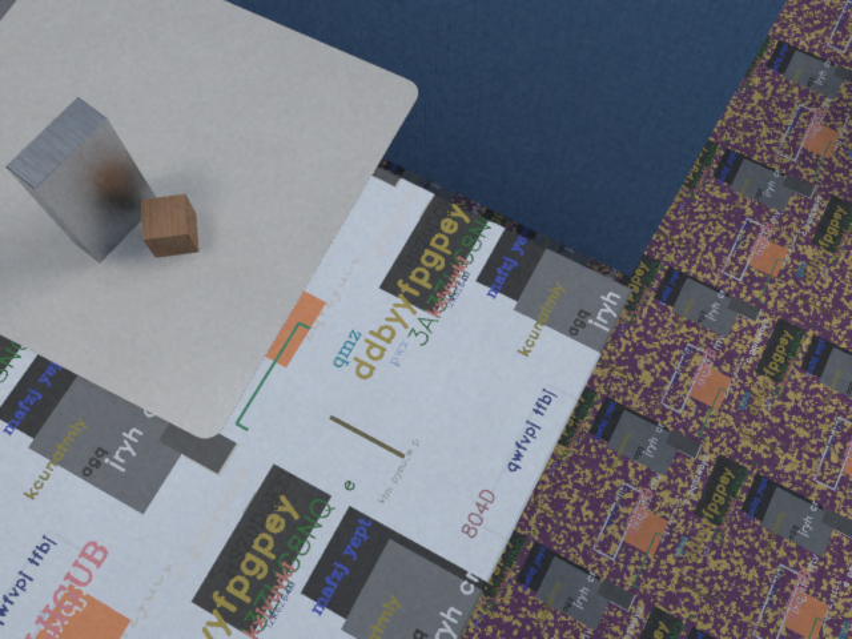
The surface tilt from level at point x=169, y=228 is 1 deg.
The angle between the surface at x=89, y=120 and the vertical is 90 deg.
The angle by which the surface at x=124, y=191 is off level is 90 deg.
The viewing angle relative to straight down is 19 deg.
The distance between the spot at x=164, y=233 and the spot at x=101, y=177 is 0.06 metres.
